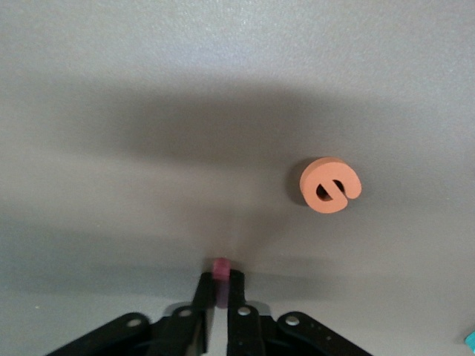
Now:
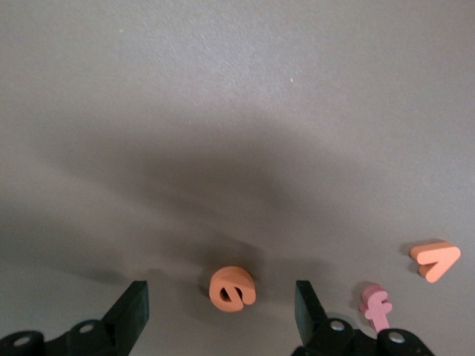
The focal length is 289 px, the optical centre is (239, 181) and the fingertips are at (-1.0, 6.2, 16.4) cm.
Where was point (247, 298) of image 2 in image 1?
[351, 190]
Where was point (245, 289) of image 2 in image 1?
[346, 180]
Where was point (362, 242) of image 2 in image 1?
out of view
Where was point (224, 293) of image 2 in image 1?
[322, 191]
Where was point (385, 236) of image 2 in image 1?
out of view
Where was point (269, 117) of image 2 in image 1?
out of view
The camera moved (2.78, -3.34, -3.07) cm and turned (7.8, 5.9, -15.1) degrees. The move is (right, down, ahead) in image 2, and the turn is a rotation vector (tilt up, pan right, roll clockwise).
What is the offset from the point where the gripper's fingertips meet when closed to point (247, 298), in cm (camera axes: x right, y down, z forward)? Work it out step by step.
Same point in image 1: (351, 190)
Lens distortion: small
Corrected for the turn = (351, 190) rotated by (-7.8, -5.9, 15.1) degrees = (309, 253)
Disparity in x = 309 - 247 = 62 px
Pixels from centre = 309 - 239 = 70 px
Depth = (focal length × move right - pixels from centre × move ahead) / disparity = (289 × 2.78 - 70 × (-3.07)) / 62 = (803.42 - (-214.9)) / 62 = 1018.32 / 62 = 16.4 cm
Right of the camera = (x - centre x) × depth / focal length = (247 - 239) × 16.4 / 289 = 0.5 cm
Down from the camera = (y - centre y) × depth / focal length = (298 - 181) × 16.4 / 289 = 6.6 cm
Offset = (right, down, depth) - fingertips = (0.5, 6.6, 16.4) - (-1.0, 6.2, 16.4) = (1.5, 0.4, 0.0) cm
Between the fingers? yes
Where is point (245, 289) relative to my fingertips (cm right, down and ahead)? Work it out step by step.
Same point in image 1: (346, 180)
Lens distortion: small
Corrected for the turn = (346, 180) rotated by (-7.8, -5.9, 15.1) degrees = (306, 242)
Disparity in x = 306 - 245 = 61 px
Pixels from centre = 306 - 239 = 67 px
Depth = (focal length × move right - pixels from centre × move ahead) / disparity = (289 × 2.78 - 67 × (-3.07)) / 61 = (803.42 - (-205.69)) / 61 = 1009.11 / 61 = 16.5 cm
Right of the camera = (x - centre x) × depth / focal length = (245 - 239) × 16.5 / 289 = 0.3 cm
Down from the camera = (y - centre y) × depth / focal length = (289 - 181) × 16.5 / 289 = 6.2 cm
Offset = (right, down, depth) - fingertips = (0.3, 6.2, 16.5) - (-1.0, 6.2, 16.4) = (1.3, 0.0, 0.1) cm
Between the fingers? yes
